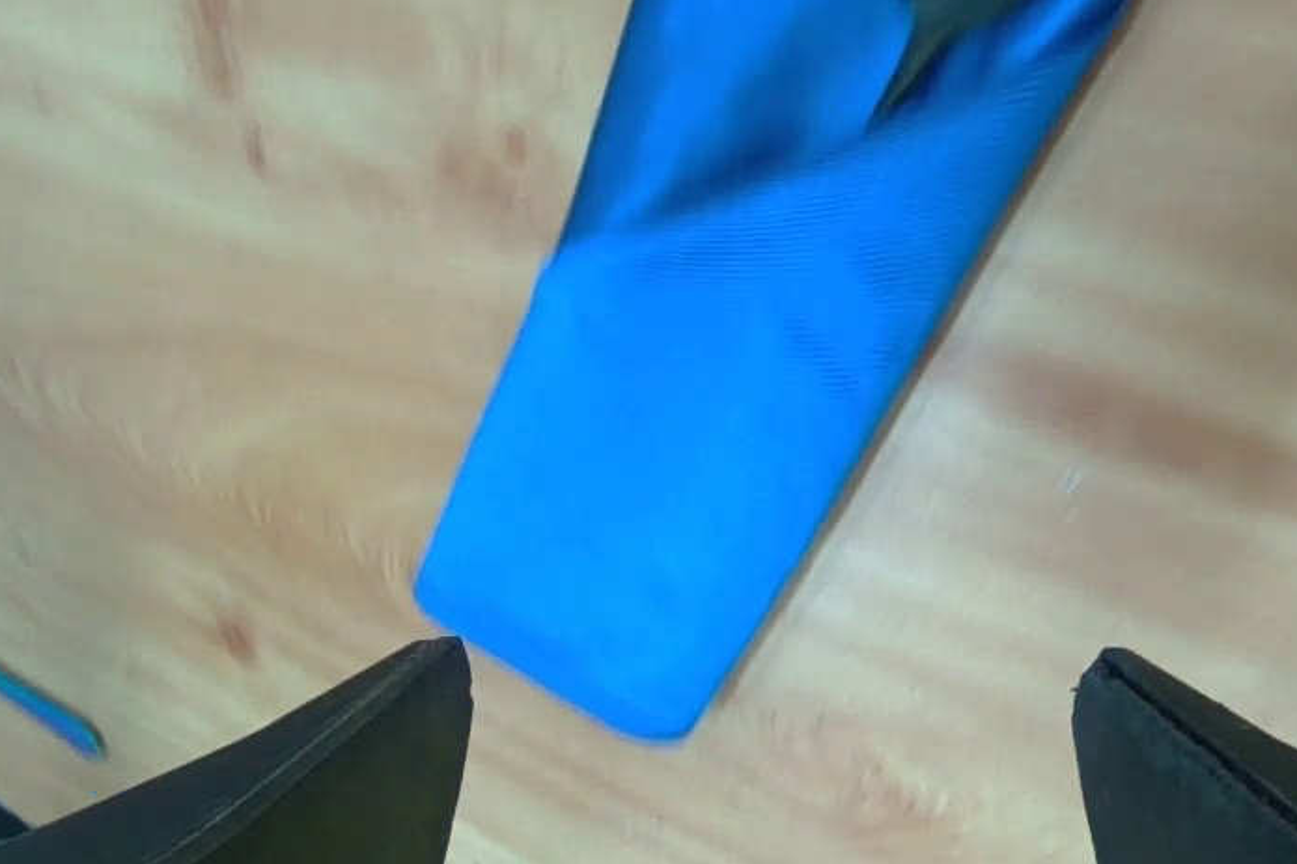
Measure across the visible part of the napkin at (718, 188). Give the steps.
Real size ≈ 8.1 cm
Opposite edges: (600, 118), (937, 318)
Size in the image = √((937 - 600)² + (318 - 118)²) = 392 px
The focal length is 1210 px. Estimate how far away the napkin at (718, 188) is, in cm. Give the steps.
Depth = focal length × real size / size in the image = 1210 × 8.1 / 392 = 25.0 cm
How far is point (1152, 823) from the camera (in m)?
0.12
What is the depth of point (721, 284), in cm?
24.1
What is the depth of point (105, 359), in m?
0.35
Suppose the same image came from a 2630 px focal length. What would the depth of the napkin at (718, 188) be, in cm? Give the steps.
Depth = focal length × real size / size in the image = 2630 × 8.1 / 392 = 54.3 cm
